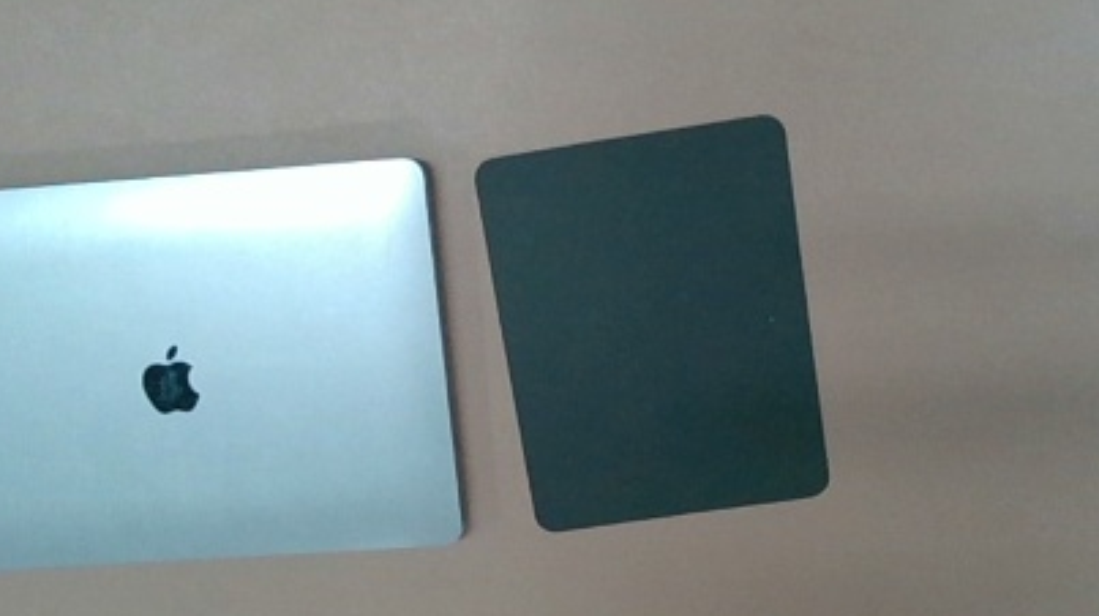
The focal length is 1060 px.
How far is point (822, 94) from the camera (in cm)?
54.6
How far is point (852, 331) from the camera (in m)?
0.57
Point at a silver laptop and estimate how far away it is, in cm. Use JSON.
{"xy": [151, 366], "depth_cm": 57.3}
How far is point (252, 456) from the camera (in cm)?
58.2
